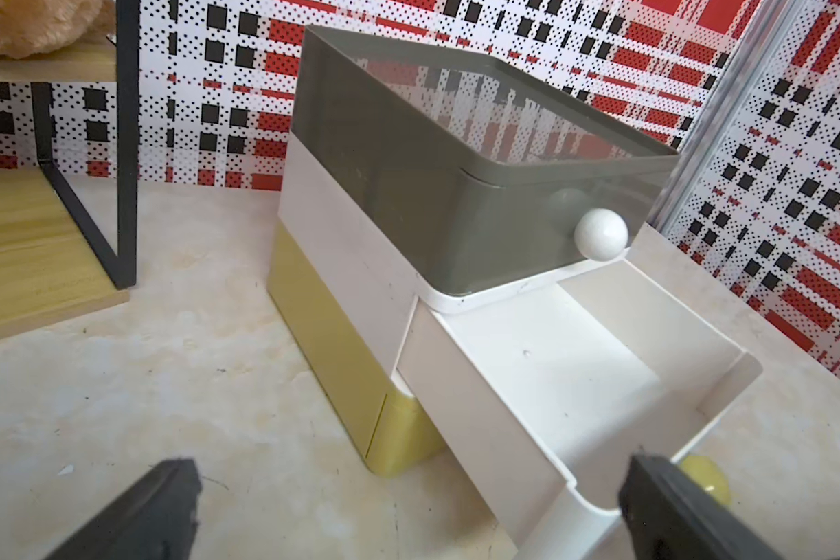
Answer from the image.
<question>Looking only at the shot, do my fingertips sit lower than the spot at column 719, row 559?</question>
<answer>No</answer>
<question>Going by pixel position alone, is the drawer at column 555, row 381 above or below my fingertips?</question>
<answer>Above</answer>
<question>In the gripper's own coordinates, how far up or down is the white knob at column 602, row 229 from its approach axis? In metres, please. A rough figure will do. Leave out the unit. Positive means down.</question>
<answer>+0.03</answer>
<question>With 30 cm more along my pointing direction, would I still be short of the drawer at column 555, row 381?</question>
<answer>No</answer>
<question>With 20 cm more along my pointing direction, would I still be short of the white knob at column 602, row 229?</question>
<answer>No</answer>
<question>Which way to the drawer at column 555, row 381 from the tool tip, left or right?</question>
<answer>right</answer>
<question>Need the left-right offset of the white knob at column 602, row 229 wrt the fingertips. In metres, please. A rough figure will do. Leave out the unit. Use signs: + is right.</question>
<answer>+0.11</answer>
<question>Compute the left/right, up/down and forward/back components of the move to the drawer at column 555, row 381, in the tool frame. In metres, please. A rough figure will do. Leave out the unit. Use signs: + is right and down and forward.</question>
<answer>+0.10, +0.14, +0.16</answer>
